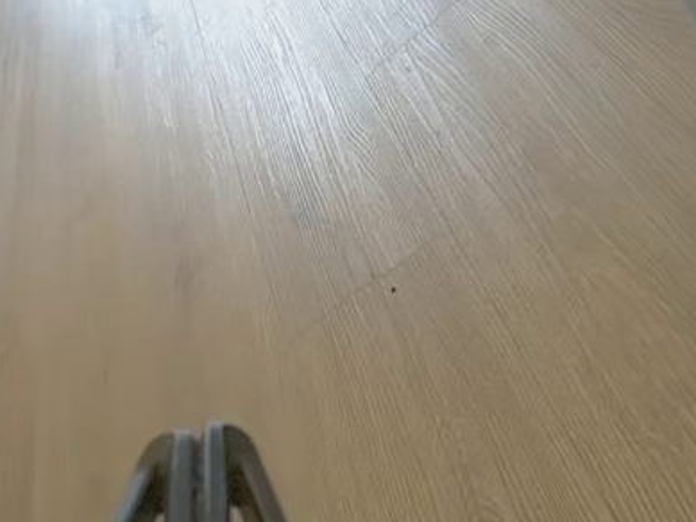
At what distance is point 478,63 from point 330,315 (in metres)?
0.298

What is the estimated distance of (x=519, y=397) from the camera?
660 millimetres

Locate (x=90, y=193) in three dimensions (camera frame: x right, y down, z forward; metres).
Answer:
(-0.403, -0.106, 1.349)

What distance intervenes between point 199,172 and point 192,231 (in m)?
0.110

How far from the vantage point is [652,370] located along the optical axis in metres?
0.612

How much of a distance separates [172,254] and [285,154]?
0.188 meters

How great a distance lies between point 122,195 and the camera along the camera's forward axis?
1.271 m

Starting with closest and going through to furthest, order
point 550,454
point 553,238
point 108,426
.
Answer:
point 550,454 < point 553,238 < point 108,426

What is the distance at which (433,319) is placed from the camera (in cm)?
75.6

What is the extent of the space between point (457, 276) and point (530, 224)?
71mm

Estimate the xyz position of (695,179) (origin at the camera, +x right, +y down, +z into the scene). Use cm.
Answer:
(24.3, -5.6, 68.4)

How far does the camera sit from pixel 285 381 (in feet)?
2.699

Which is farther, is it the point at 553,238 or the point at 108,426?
the point at 108,426

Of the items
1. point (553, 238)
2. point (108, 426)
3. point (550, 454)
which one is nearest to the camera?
point (550, 454)

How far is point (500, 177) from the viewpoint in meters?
0.807

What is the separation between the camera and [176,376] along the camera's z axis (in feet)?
3.066

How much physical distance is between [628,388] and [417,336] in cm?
18.8

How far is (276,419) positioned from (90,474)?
0.263 meters

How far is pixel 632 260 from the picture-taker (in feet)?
2.216

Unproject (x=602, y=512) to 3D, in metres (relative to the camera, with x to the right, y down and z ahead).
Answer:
(0.155, 0.157, 0.575)

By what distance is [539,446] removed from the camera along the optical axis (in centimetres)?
62.8
